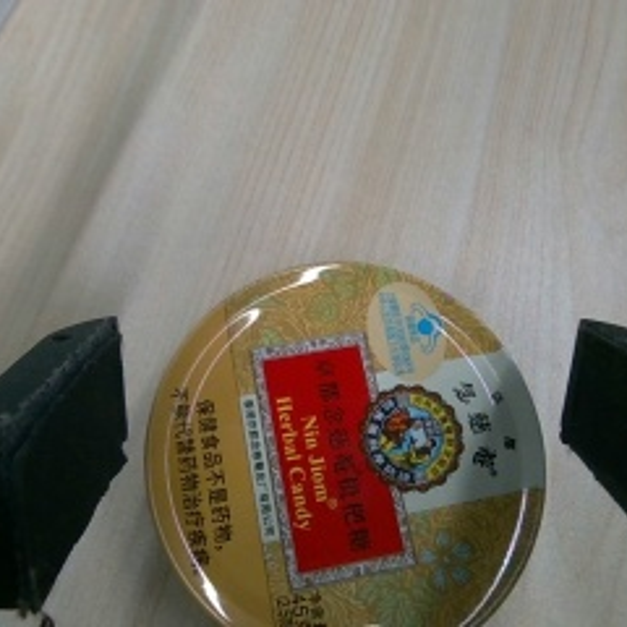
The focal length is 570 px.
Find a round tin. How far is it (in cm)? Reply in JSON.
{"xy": [346, 455], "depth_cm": 9.9}
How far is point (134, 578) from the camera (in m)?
0.11
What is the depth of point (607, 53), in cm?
16.0
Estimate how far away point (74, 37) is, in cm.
15.2
